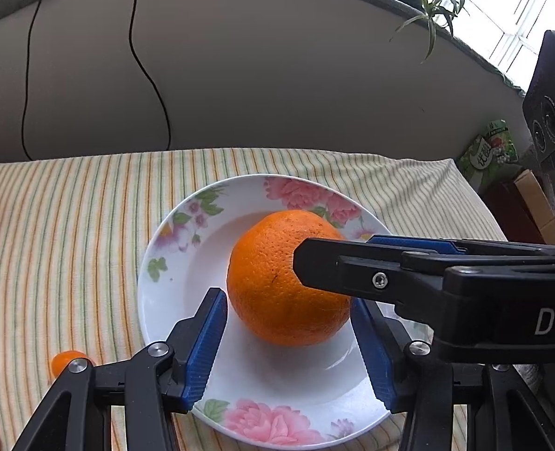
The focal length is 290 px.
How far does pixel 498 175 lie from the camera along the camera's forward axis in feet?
2.002

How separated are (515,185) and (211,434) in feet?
2.764

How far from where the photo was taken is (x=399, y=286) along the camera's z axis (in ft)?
0.236

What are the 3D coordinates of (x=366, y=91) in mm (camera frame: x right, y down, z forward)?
(155, -236, 449)

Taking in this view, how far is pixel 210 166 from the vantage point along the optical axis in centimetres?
24.5

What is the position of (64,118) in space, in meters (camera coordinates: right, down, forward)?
(-0.315, -0.153, 0.313)

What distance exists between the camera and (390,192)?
28.5 centimetres

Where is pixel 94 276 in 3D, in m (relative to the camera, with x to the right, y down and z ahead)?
(-0.119, 0.034, 0.157)

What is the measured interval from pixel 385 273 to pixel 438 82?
570mm

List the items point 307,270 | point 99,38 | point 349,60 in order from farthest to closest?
point 349,60
point 99,38
point 307,270

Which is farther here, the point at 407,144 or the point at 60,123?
the point at 407,144

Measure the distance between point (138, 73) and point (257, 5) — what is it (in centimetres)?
18.0

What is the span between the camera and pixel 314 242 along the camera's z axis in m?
0.102

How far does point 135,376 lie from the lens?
6.3cm

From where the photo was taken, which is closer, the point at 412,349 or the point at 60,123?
the point at 412,349

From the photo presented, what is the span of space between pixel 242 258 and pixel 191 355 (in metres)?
0.067

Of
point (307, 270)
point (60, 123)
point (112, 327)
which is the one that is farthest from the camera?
point (60, 123)

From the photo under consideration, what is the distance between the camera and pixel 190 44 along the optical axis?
0.308m

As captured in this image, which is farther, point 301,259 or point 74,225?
point 74,225

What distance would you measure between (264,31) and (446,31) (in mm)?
334

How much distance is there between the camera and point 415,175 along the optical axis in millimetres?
318

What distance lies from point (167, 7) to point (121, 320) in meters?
0.339

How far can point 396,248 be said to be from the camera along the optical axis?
8.3 cm
